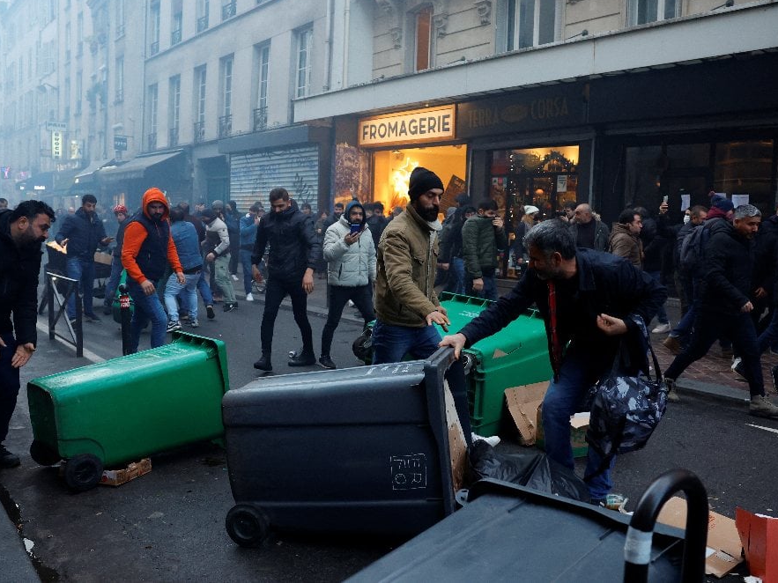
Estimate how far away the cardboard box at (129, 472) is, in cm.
432.2
